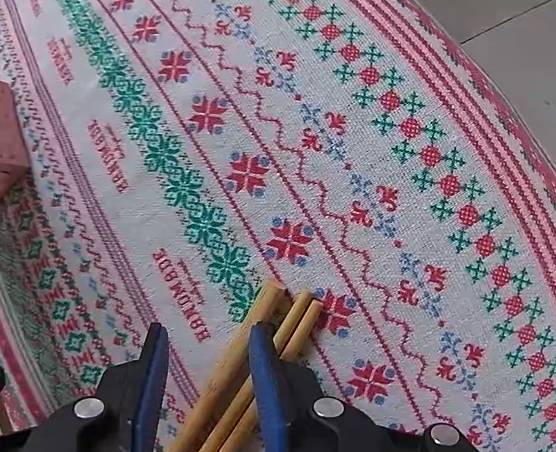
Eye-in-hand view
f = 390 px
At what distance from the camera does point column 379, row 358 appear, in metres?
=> 0.123 m
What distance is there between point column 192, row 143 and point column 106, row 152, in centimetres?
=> 4.5 cm
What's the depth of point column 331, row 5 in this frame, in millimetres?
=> 127 mm
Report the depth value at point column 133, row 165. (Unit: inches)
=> 6.0 in
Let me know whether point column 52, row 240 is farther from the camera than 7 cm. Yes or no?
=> yes
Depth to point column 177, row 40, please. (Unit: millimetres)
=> 147 mm
